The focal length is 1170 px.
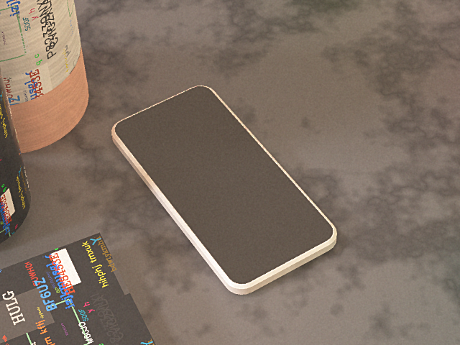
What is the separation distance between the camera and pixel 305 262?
2.028ft

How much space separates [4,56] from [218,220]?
0.471 feet

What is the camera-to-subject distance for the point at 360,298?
0.605 meters

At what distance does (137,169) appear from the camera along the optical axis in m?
0.659

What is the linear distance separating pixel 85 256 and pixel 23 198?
0.053m

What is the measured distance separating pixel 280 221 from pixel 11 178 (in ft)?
0.475

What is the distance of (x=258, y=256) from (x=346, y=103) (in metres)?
0.131

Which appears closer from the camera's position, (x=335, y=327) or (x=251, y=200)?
(x=335, y=327)

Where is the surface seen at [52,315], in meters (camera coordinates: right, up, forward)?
(-0.088, -0.071, 0.580)

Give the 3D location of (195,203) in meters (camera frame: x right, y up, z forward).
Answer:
(-0.019, -0.017, 0.638)

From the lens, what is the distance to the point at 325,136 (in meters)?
0.679

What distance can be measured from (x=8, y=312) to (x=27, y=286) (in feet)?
0.057

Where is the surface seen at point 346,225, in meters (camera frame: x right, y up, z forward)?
(0.064, -0.029, 0.636)

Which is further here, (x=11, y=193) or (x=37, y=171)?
(x=37, y=171)

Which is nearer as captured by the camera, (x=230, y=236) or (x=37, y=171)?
(x=230, y=236)

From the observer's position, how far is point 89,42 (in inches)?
29.01

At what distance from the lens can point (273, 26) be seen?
742 millimetres

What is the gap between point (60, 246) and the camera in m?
0.632

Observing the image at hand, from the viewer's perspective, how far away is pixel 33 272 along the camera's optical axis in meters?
0.597

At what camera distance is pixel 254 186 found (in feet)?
2.116

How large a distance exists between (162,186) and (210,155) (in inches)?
1.36
